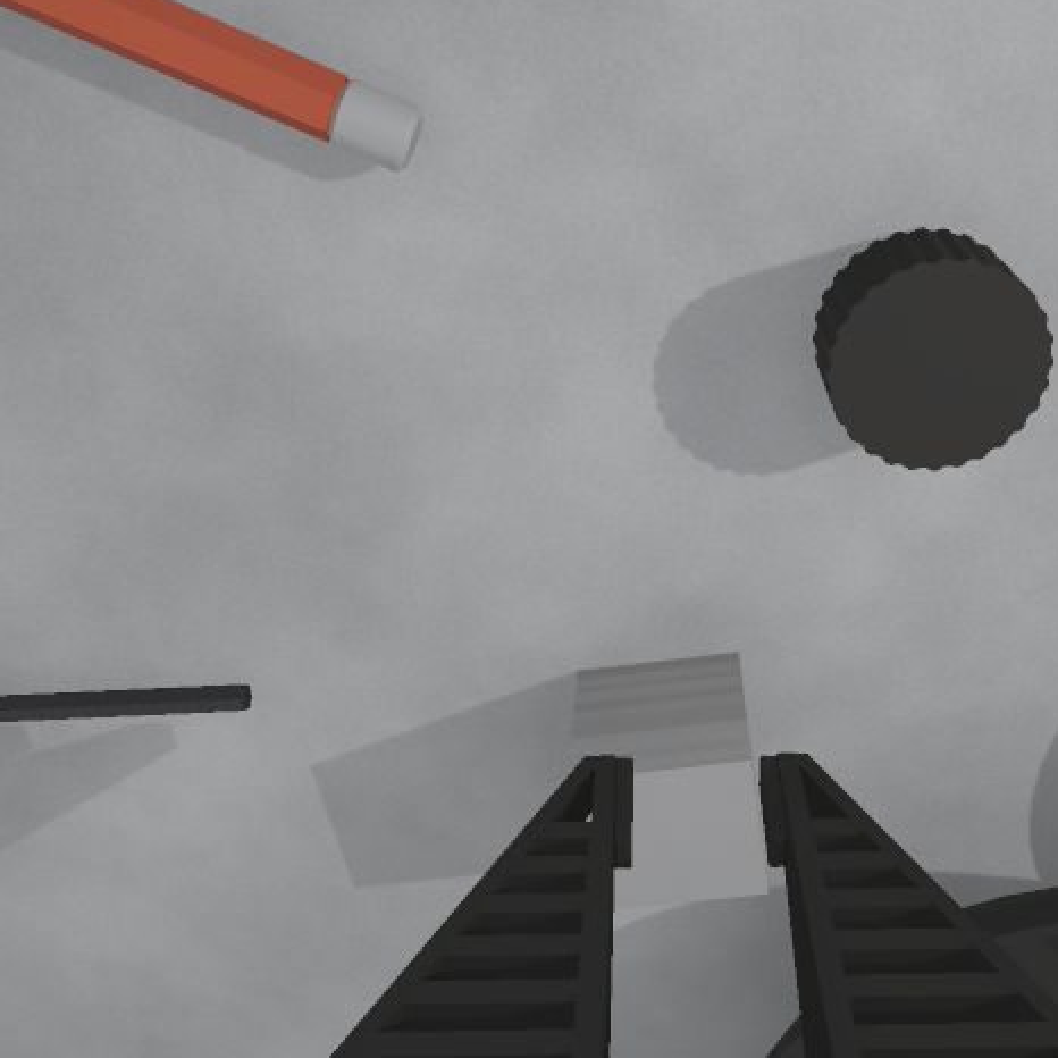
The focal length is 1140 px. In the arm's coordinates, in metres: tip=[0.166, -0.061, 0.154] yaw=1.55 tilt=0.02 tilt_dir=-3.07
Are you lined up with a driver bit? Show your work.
Driver bit: pixel (98, 704)
Where the gripper would land: (684, 534)
Error right in the picture ≈ -0.108 m
Error up in the picture ≈ -0.032 m
Picture right, in the arm's axes = (cos(yaw), sin(yaw)) = (cos(1.55), sin(1.55)) = (0.021, 1.000)
Picture up, in the arm's axes = (-sin(yaw), cos(yaw)) = (-1.000, 0.021)
Move = error right * picture right + error up * picture up = -0.108 * (0.021, 1.000) + (-0.032) * (-1.000, 0.021) = (0.030, -0.109) m
Goal = tip + move = (0.166, -0.061) + (0.030, -0.109) = (0.196, -0.170) m
Distance to move = sqrt(0.030^2 + (-0.109)^2) = 0.113 m
Lined up (within 0.02 m)? 0.113 >= 0.02, so no
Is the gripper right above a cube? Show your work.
Cube: pixel (677, 775)
Where the gripper would land: (684, 534)
Error right in the picture ≈ -0.001 m
Error up in the picture ≈ -0.028 m
Picture right, in the arm's axes = (cos(yaw), sin(yaw)) = (cos(1.55), sin(1.55)) = (0.021, 1.000)
Picture up, in the arm's axes = (-sin(yaw), cos(yaw)) = (-1.000, 0.021)
Move = error right * picture right + error up * picture up = -0.001 * (0.021, 1.000) + (-0.028) * (-1.000, 0.021) = (0.028, -0.002) m
Goal = tip + move = (0.166, -0.061) + (0.028, -0.002) = (0.194, -0.063) m
Distance to move = sqrt(0.028^2 + (-0.002)^2) = 0.028 m
Lined up (within 0.02 m)? 0.028 >= 0.02, so no
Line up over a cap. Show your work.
Cap: pixel (931, 350)
Where the gripper would land: (684, 534)
Error right in the picture ≈ 0.036 m
Error up in the picture ≈ 0.040 m
Picture right, in the arm's axes = (cos(yaw), sin(yaw)) = (cos(1.55), sin(1.55)) = (0.021, 1.000)
Picture up, in the arm's axes = (-sin(yaw), cos(yaw)) = (-1.000, 0.021)
Move = error right * picture right + error up * picture up = 0.036 * (0.021, 1.000) + 0.040 * (-1.000, 0.021) = (-0.039, 0.037) m
Goal = tip + move = (0.166, -0.061) + (-0.039, 0.037) = (0.127, -0.024) m
Distance to move = sqrt((-0.039)^2 + 0.037^2) = 0.054 m
Lined up to begin with (within 0.02 m)? 0.054 >= 0.02, so no
